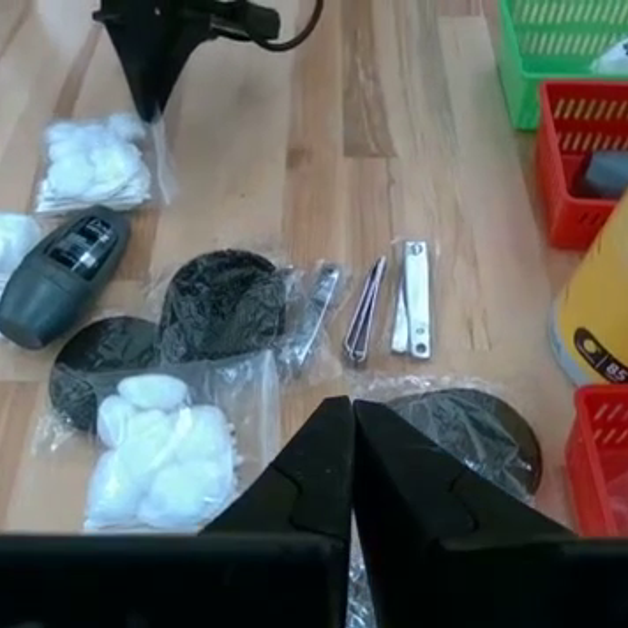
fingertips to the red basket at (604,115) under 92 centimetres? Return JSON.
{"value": true}
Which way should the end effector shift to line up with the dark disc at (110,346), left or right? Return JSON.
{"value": "left"}
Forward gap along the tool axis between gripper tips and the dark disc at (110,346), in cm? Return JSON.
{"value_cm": 22.0}
